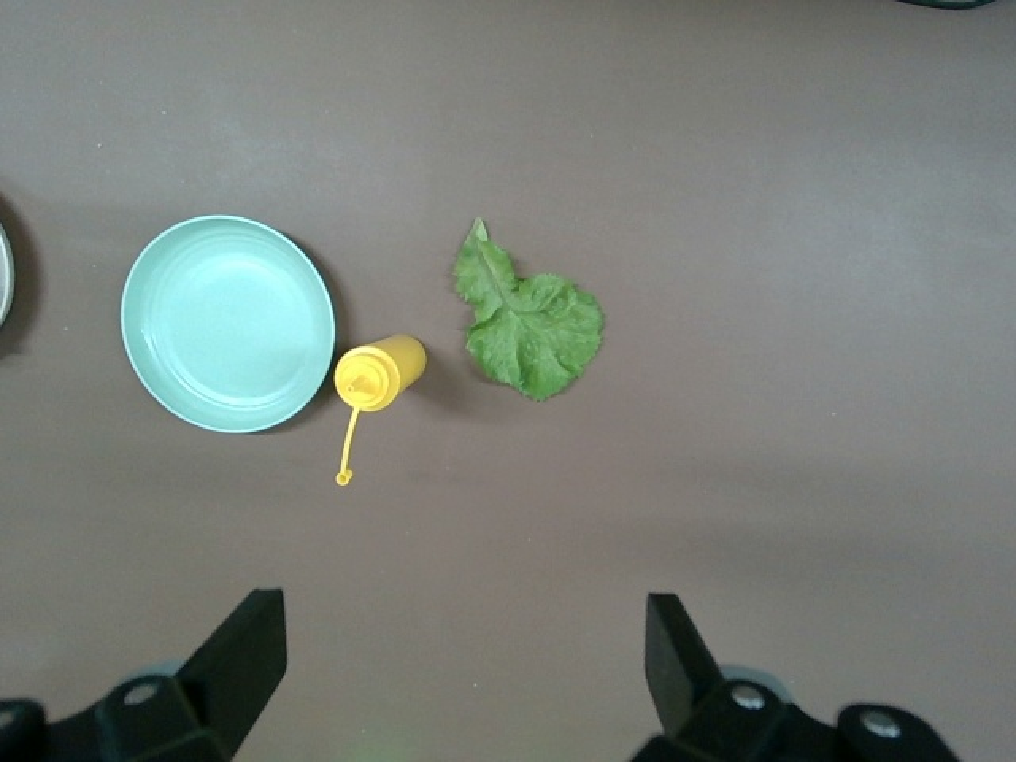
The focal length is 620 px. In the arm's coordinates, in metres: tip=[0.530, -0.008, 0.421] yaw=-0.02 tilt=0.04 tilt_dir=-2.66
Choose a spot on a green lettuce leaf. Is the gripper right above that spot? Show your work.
Green lettuce leaf: pixel (534, 337)
Spot straight below the gripper: (512, 388)
Offset right in the image ≈ 0.020 m
Offset up in the image ≈ 0.046 m
Image right, in the arm's axes = (cos(yaw), sin(yaw)) = (cos(-0.02), sin(-0.02)) = (1.000, -0.020)
Image up, in the arm's axes = (-sin(yaw), cos(yaw)) = (0.020, 1.000)
Move = offset right · image right + offset up · image up = 0.020 · (1.000, -0.020) + 0.046 · (0.020, 1.000) = (0.021, 0.046) m
Goal = tip + move = (0.530, -0.008) + (0.021, 0.046) = (0.551, 0.038) m
Distance to move = √(0.021² + 0.046²) = 0.051 m
Lined up (within 0.02 m)? 0.051 ≥ 0.02, so no
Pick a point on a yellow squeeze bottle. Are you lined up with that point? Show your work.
Yellow squeeze bottle: pixel (375, 372)
Spot straight below the gripper: (512, 388)
Offset right in the image ≈ -0.092 m
Offset up in the image ≈ 0.032 m
Image right, in the arm's axes = (cos(yaw), sin(yaw)) = (cos(-0.02), sin(-0.02)) = (1.000, -0.020)
Image up, in the arm's axes = (-sin(yaw), cos(yaw)) = (0.020, 1.000)
Move = offset right · image right + offset up · image up = -0.092 · (1.000, -0.020) + 0.032 · (0.020, 1.000) = (-0.091, 0.034) m
Goal = tip + move = (0.530, -0.008) + (-0.091, 0.034) = (0.439, 0.026) m
Distance to move = √((-0.091)² + 0.034²) = 0.097 m
Lined up (within 0.02 m)? 0.097 ≥ 0.02, so no
